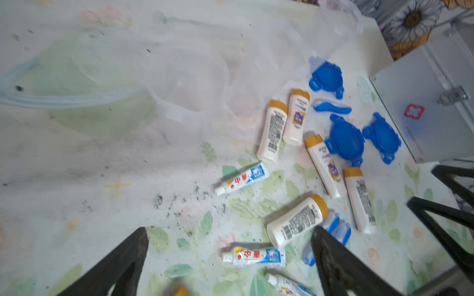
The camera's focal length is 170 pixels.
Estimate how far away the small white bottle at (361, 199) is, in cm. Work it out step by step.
True size: about 3.5 cm
Edges: (351, 202), (369, 198)
Size in pixels = sqrt((369 - 351)^2 + (202 - 198)^2) = 18 px
Distance from the camera = focal length * true size / size in pixels = 170 * 3.5 / 18 = 33.1 cm
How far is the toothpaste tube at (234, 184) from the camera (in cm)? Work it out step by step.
True size: about 10.0 cm
Edges: (216, 194), (266, 168)
Size in pixels = sqrt((266 - 216)^2 + (194 - 168)^2) = 56 px
Distance from the camera = focal length * true size / size in pixels = 170 * 10.0 / 56 = 30.4 cm
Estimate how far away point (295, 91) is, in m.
0.37
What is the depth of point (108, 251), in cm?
21.4
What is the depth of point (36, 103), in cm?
23.5
